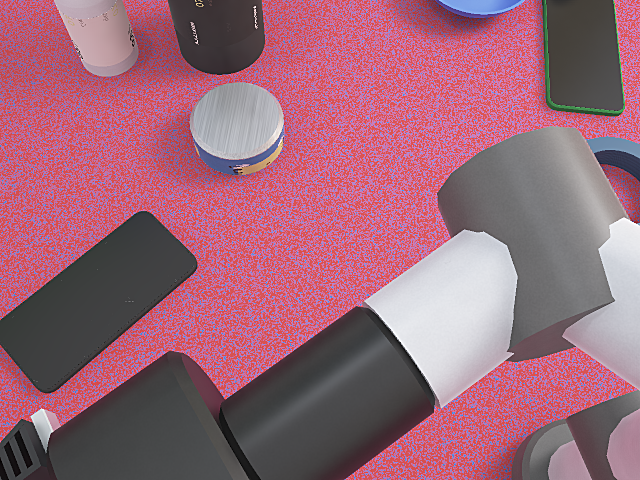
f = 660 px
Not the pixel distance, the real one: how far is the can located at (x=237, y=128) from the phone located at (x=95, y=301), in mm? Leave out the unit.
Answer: 193
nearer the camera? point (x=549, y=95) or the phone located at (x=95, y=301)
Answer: phone located at (x=95, y=301)
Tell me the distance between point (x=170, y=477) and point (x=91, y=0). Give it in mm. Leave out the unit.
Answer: 482
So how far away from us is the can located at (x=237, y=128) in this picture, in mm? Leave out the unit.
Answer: 592
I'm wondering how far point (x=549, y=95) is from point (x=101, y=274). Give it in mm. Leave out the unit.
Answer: 451
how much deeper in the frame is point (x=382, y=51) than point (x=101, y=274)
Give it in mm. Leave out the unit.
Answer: 120
